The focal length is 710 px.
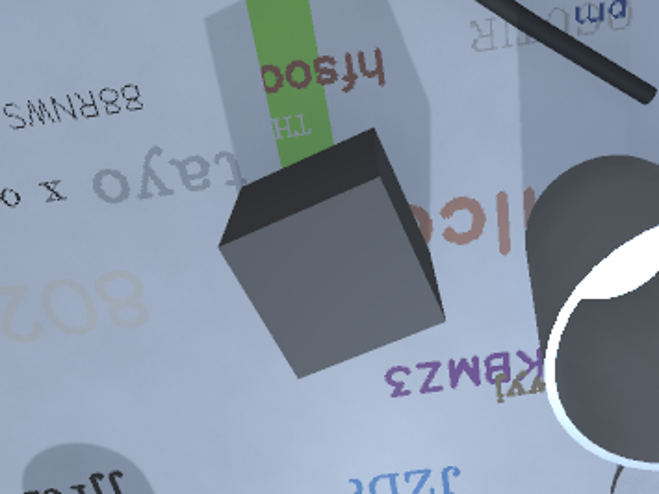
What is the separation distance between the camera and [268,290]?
235 mm

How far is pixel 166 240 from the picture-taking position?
11.46 inches

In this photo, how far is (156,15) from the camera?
0.256m

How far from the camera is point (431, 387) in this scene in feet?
1.043

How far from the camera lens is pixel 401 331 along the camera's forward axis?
240 millimetres

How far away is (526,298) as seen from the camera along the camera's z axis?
11.72 inches

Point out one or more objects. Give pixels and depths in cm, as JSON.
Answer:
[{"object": "block", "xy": [333, 255], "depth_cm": 22.9}]

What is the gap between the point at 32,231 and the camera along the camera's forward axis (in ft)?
0.955
